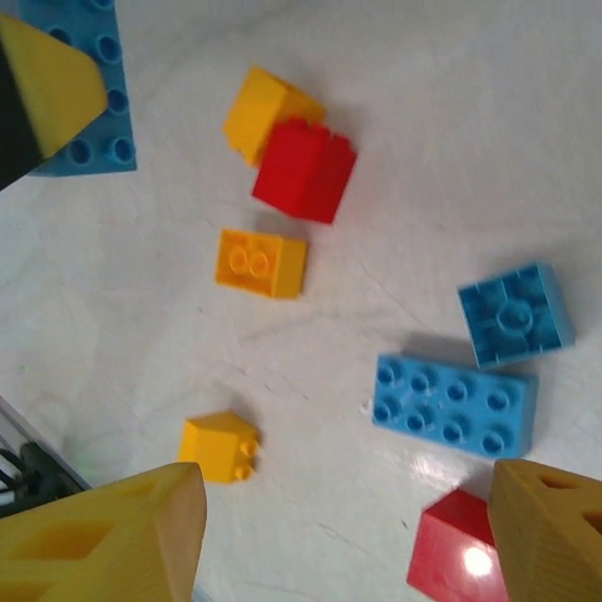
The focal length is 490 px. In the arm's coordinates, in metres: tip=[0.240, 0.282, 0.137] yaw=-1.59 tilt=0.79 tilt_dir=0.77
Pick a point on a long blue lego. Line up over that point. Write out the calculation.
Long blue lego: at (470, 410)
Going straight down, the gripper lands at: (518, 412)
Offset right in the picture ≈ -0.018 m
Offset up in the picture ≈ 0.000 m
Picture right, in the arm's axes = (cos(yaw), sin(yaw)) = (cos(-1.59), sin(-1.59)) = (-0.019, -1.000)
Picture up, in the arm's axes = (-sin(yaw), cos(yaw)) = (1.000, -0.019)
Move = offset right × picture right + offset up × picture up = -0.018 × (-0.019, -1.000) + 0.000 × (1.000, -0.019) = (0.000, 0.018) m
Goal = tip + move = (0.240, 0.282) + (0.000, 0.018) = (0.240, 0.300) m
Distance to move = √(0.000² + 0.018²) = 0.018 m
Already lined up (within 0.02 m)? 0.018 < 0.02, so yes
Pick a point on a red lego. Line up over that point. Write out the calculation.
Red lego: at (309, 162)
Going straight down, the gripper lands at: (518, 412)
Offset right in the picture ≈ -0.084 m
Offset up in the picture ≈ 0.108 m
Picture right, in the arm's axes = (cos(yaw), sin(yaw)) = (cos(-1.59), sin(-1.59)) = (-0.019, -1.000)
Picture up, in the arm's axes = (-sin(yaw), cos(yaw)) = (1.000, -0.019)
Move = offset right × picture right + offset up × picture up = -0.084 × (-0.019, -1.000) + 0.108 × (1.000, -0.019) = (0.110, 0.082) m
Goal = tip + move = (0.240, 0.282) + (0.110, 0.082) = (0.350, 0.364) m
Distance to move = √(0.110² + 0.082²) = 0.137 m
Already lined up (within 0.02 m)? 0.137 ≥ 0.02, so no
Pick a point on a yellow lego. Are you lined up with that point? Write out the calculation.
Yellow lego: at (264, 264)
Going straight down, the gripper lands at: (518, 412)
Offset right in the picture ≈ -0.127 m
Offset up in the picture ≈ 0.068 m
Picture right, in the arm's axes = (cos(yaw), sin(yaw)) = (cos(-1.59), sin(-1.59)) = (-0.019, -1.000)
Picture up, in the arm's axes = (-sin(yaw), cos(yaw)) = (1.000, -0.019)
Move = offset right × picture right + offset up × picture up = -0.127 × (-0.019, -1.000) + 0.068 × (1.000, -0.019) = (0.070, 0.126) m
Goal = tip + move = (0.240, 0.282) + (0.070, 0.126) = (0.310, 0.408) m
Distance to move = √(0.070² + 0.126²) = 0.144 m
Lined up (within 0.02 m)? 0.144 ≥ 0.02, so no
